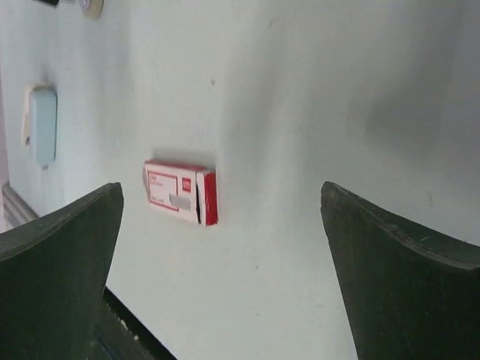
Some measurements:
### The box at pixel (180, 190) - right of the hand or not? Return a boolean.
false

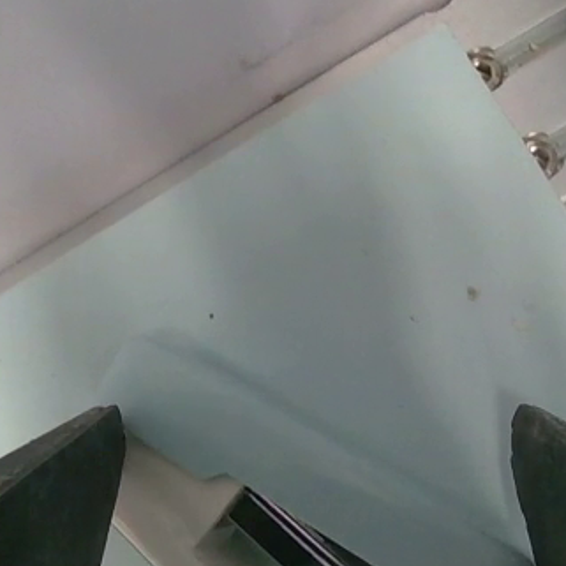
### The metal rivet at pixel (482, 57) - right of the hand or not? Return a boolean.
true

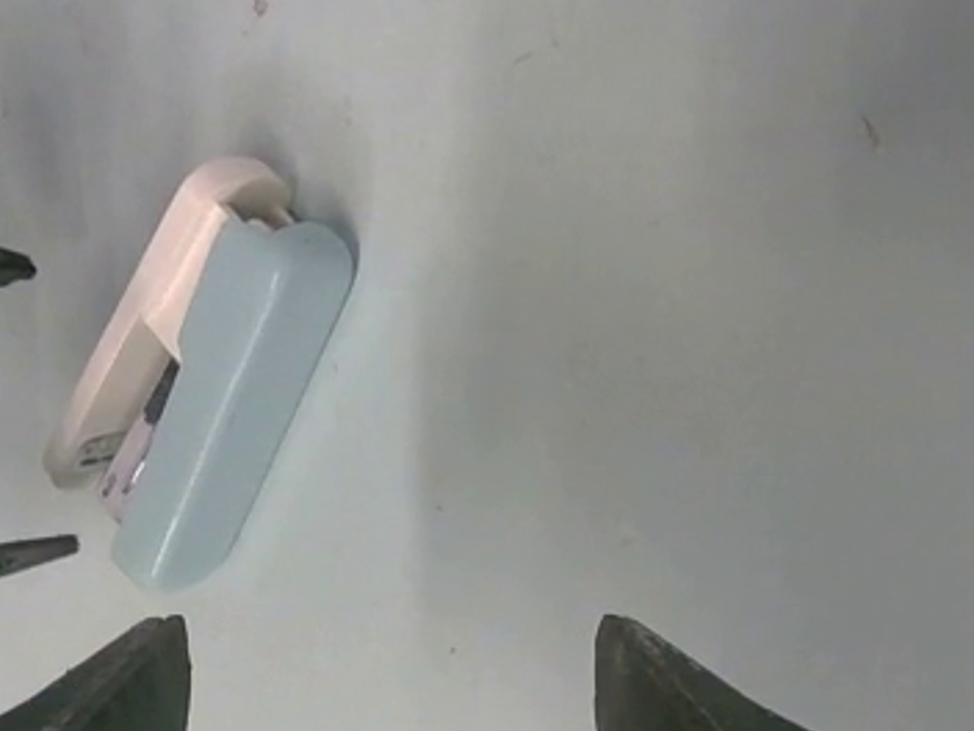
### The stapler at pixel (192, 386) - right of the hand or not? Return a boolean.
false

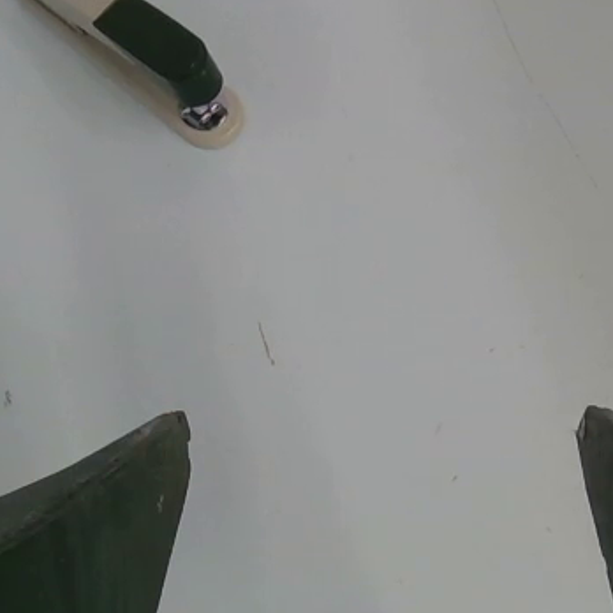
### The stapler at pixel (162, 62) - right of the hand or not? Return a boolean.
false

